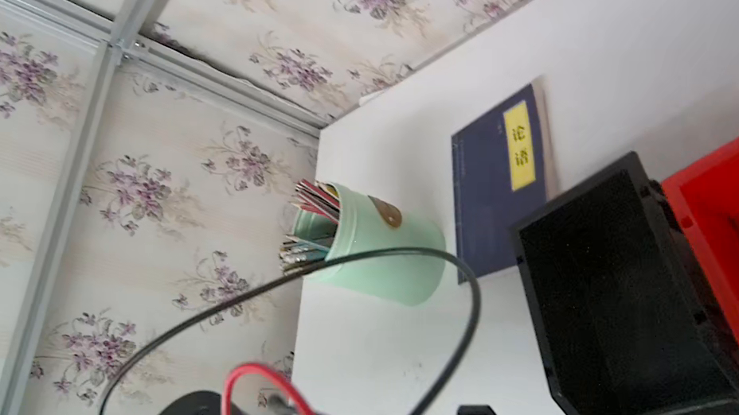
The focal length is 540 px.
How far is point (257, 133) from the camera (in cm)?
97.5
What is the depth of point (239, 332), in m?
0.877
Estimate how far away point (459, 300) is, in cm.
60.4
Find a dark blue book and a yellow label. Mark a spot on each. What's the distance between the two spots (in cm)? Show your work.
Dark blue book: at (502, 167), depth ≈ 59.5 cm
Yellow label: at (518, 121), depth ≈ 59.2 cm
Gap in the image plane ≈ 5.0 cm
Depth gap = 59.5 − 59.2 = 0.3 cm
Distance = √(gap in the image plane² + depth gap²) = √(5.0² + 0.3²) = 5.0 cm
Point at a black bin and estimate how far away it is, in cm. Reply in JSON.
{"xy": [651, 379], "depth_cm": 41.8}
